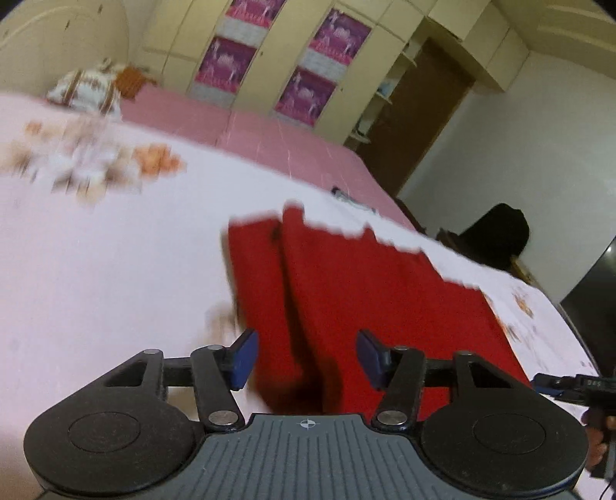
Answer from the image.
Depth to the pale pink floral bedsheet at (96, 269), please. I need it in m.

0.160

how far is the folded red fabric garment at (346, 289) from the point at (347, 67) in real life
I need it in m.

2.480

Would you say the point at (447, 108) lies more than 1.6 m from where the camera is? Reply YES or NO.

YES

dist the pale pink floral bedsheet at (96, 269) to the point at (76, 189) (m)?

0.104

